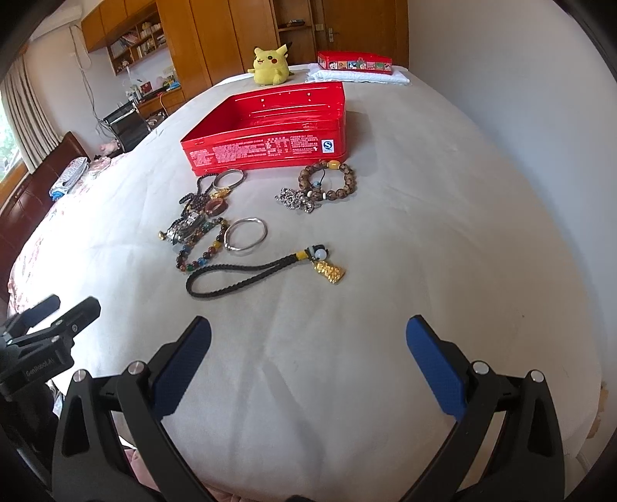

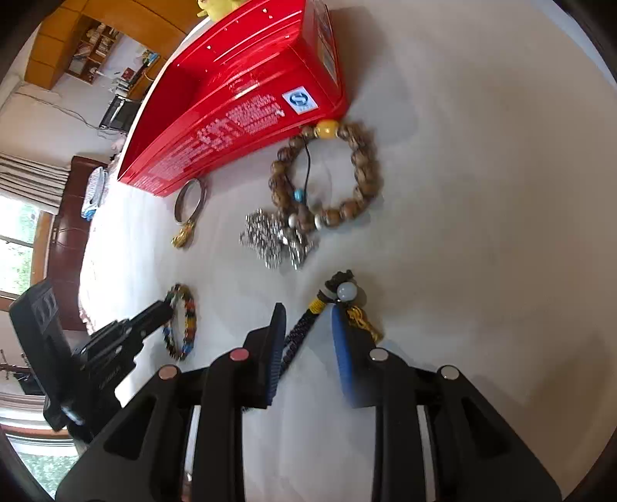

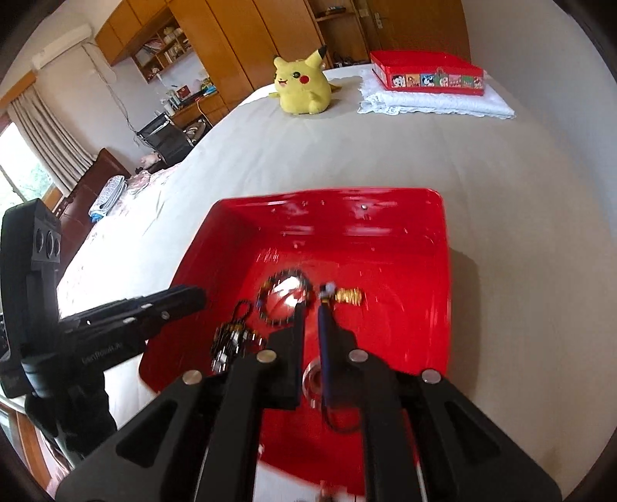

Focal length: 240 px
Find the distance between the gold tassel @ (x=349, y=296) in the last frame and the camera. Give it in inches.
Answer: Approx. 8.5 inches.
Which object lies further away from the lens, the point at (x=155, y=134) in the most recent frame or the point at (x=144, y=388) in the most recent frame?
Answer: The point at (x=155, y=134) in the most recent frame.
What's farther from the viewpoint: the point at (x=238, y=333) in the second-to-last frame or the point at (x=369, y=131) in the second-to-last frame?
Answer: The point at (x=238, y=333) in the second-to-last frame.
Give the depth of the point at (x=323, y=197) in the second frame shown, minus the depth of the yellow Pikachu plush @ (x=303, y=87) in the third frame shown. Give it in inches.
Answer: -10.8 inches.
